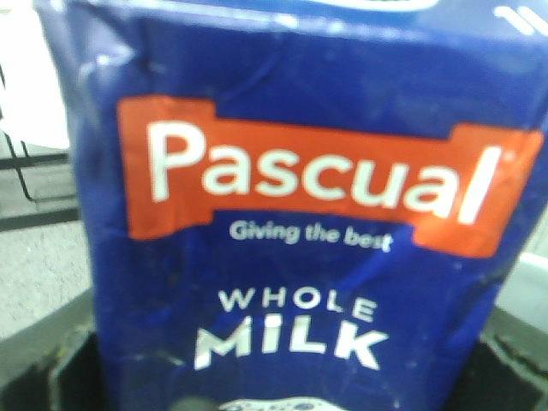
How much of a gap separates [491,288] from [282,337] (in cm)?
3.3

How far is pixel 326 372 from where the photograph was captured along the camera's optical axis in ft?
0.238

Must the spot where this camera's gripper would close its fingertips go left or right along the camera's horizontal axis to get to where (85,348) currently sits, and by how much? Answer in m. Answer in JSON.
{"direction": "left", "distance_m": 0.029}

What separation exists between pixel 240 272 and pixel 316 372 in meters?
0.025

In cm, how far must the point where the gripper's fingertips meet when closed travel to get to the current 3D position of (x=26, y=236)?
28.8

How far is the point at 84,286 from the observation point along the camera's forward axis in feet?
0.945

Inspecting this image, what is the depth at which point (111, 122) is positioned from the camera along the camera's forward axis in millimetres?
49

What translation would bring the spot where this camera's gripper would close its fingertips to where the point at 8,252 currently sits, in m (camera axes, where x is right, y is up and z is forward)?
(-0.194, -0.014, 0.196)

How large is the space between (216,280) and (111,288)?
1.4 centimetres

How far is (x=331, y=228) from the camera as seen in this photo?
0.059 metres

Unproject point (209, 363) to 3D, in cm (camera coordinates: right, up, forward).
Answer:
(-1.1, -2.9, 6.9)

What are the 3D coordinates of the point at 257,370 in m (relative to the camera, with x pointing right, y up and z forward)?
(-0.003, -0.030, 0.071)

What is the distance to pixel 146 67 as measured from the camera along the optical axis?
0.155ft

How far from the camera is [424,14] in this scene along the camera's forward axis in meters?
0.049

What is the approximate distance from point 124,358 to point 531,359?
0.062 m

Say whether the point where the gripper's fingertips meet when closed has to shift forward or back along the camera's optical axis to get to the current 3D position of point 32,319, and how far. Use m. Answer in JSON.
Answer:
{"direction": "forward", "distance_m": 0.142}

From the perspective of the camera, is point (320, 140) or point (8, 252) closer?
point (320, 140)

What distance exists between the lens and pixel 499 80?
49 mm

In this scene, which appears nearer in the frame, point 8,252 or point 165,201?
point 165,201

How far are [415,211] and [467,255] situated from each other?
0.011m

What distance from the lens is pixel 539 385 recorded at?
0.185 ft

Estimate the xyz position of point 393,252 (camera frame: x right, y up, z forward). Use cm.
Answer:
(1.7, -0.9, 6.0)

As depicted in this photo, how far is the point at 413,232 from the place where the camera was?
59 millimetres

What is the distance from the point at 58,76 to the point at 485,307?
0.067 meters

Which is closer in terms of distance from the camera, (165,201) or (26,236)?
(165,201)
